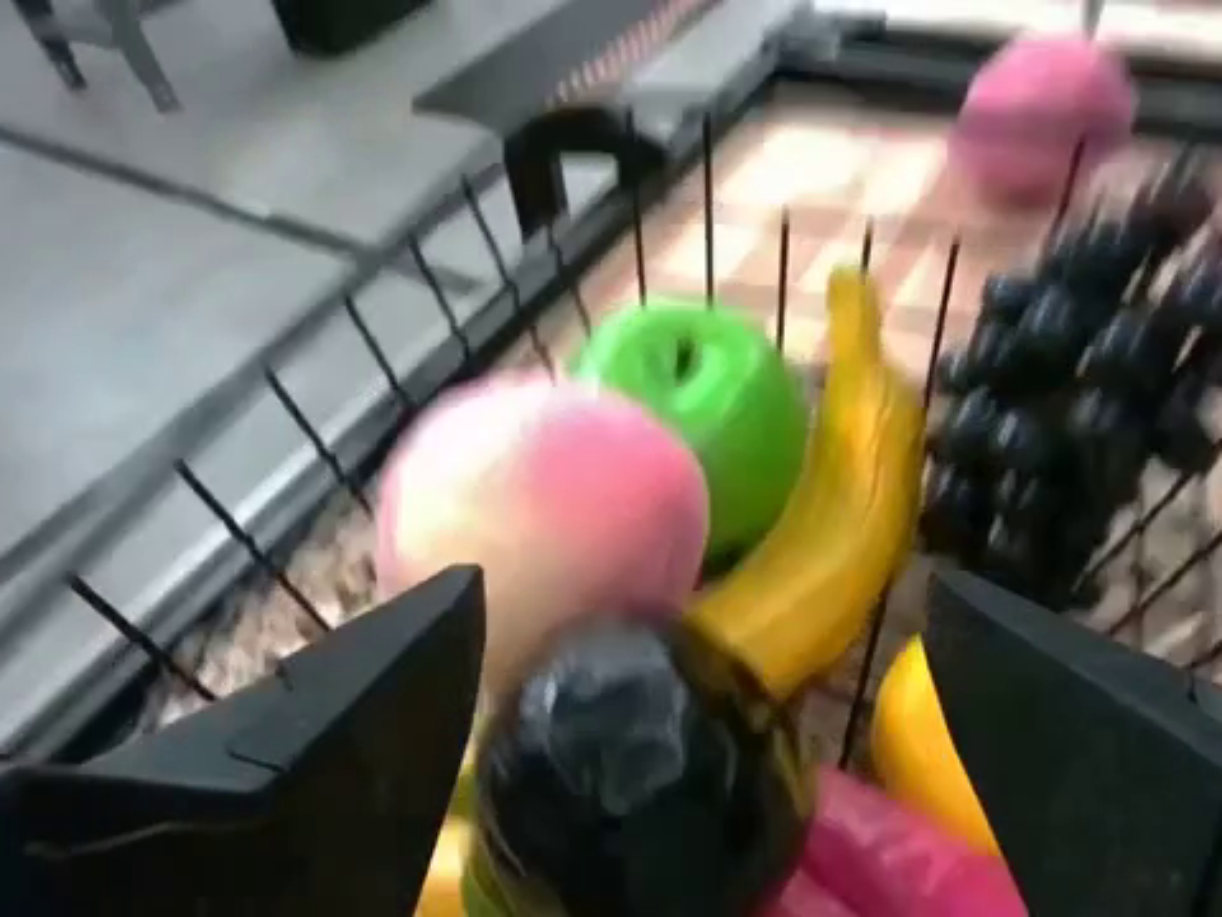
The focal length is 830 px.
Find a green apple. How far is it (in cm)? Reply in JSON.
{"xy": [678, 355], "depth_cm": 24.7}
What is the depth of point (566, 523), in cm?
16.9
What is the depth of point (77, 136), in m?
2.715
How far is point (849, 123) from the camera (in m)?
0.468
